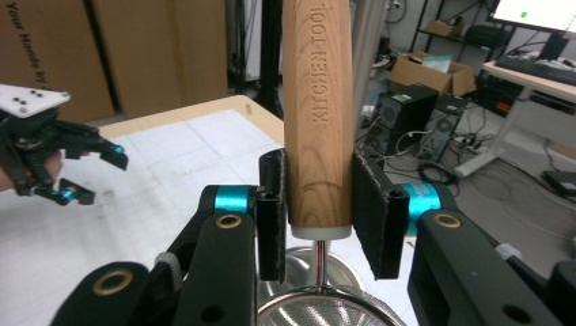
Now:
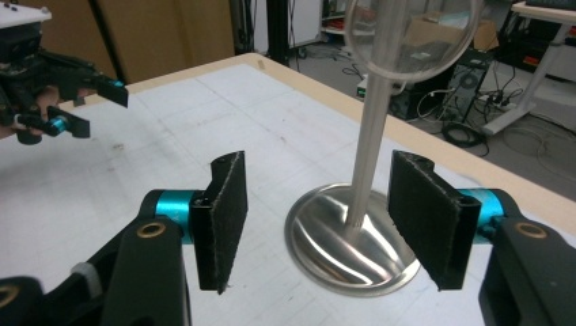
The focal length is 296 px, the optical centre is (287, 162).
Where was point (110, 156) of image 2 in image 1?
[101, 203]
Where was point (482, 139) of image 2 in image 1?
[454, 180]
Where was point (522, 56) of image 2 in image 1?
[495, 101]
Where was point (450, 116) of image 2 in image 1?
[426, 155]
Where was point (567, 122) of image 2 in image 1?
[530, 169]
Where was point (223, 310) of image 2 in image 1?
out of view
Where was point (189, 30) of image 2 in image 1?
[185, 53]
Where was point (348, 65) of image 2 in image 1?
hidden
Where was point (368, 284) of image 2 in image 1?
out of view
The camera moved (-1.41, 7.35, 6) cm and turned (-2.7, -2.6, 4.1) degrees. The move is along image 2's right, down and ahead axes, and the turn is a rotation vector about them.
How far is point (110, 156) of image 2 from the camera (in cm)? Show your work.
Match in image 1: (101, 203)
Lens distortion: small
Without the rotation = (101, 203) rotated by (2.7, 2.6, -4.1) degrees = (123, 200)
Parallax in y = 200 - 156 = 44 px
Pixels from centre = 200 - 162 = 38 px
Depth = (focal length * move down - pixels from centre * move ahead) / parallax = (296 * 7.35 - 38 * 6) / 44 = (2175.6 - 228) / 44 = 1947.6 / 44 = 44.3 cm
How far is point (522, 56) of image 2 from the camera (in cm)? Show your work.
Match in image 1: (495, 101)
Lens distortion: small
Without the rotation = (495, 101) rotated by (2.7, 2.6, -4.1) degrees = (513, 68)
Parallax in y = 68 - 56 = 12 px
Pixels from centre = 68 - 162 = -94 px
Depth = (focal length * move down - pixels from centre * move ahead) / parallax = (296 * 7.35 - (-94) * 6) / 12 = (2175.6 - (-564)) / 12 = 2739.6 / 12 = 228.3 cm
